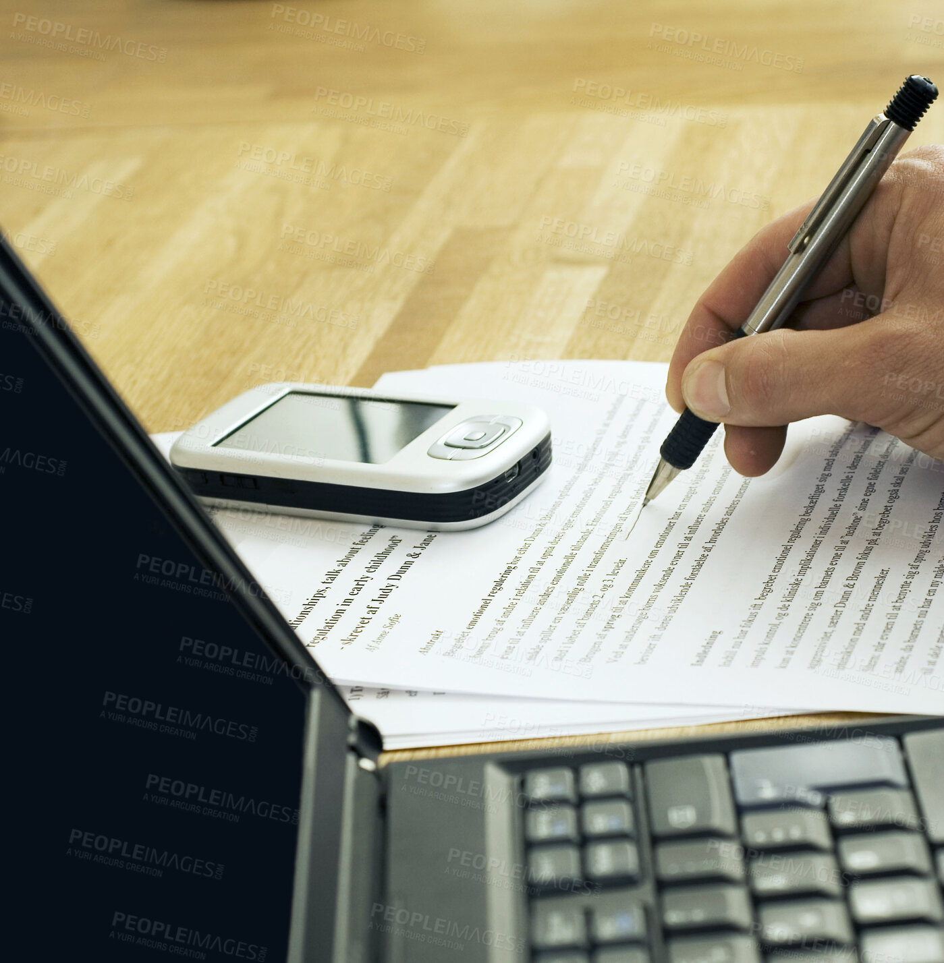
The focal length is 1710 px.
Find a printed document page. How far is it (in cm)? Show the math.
Location: (452, 707)
Edges: (153, 438), (784, 712)
Size in the image = sqrt((784 - 153)^2 + (712 - 438)^2) = 688 px
Real size: about 15.5 cm
Distance from the camera = focal length * real size / size in the image = 1710 * 15.5 / 688 = 38.5 cm
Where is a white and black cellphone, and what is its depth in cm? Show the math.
Location: (367, 454)
Edges: (171, 452), (549, 460)
Size in the image = sqrt((549 - 171)^2 + (460 - 452)^2) = 378 px
Real size: about 10.3 cm
Distance from the camera = focal length * real size / size in the image = 1710 * 10.3 / 378 = 46.6 cm
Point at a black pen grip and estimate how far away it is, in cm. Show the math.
Location: (691, 432)
Edges: (673, 467), (743, 328)
Size in the image = sqrt((743 - 673)^2 + (467 - 328)^2) = 156 px
Real size: about 4.2 cm
Distance from the camera = focal length * real size / size in the image = 1710 * 4.2 / 156 = 46.0 cm
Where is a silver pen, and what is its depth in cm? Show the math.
Location: (808, 251)
Edges: (627, 537), (924, 78)
Size in the image = sqrt((924 - 627)^2 + (537 - 78)^2) = 547 px
Real size: about 14.8 cm
Distance from the camera = focal length * real size / size in the image = 1710 * 14.8 / 547 = 46.3 cm
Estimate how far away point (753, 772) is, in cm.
33.8
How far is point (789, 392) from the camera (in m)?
0.446
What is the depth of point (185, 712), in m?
0.332
